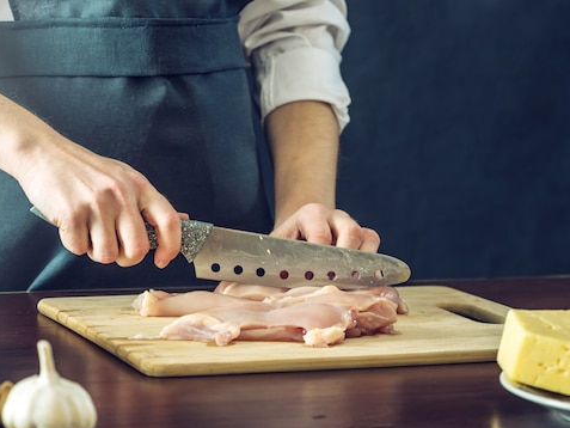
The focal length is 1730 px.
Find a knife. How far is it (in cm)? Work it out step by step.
Pixel: (275, 257)
Edge pixels: (31, 211), (408, 275)
Apparent size = √((408 - 31)² + (275 - 211)²) = 382 px
Real size ≈ 32.5 cm
Depth = focal length · real size / apparent size = 1730 · 32.5 / 382 = 147.2 cm
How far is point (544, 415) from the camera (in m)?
1.139
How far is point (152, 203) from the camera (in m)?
1.375
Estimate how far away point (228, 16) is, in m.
1.763
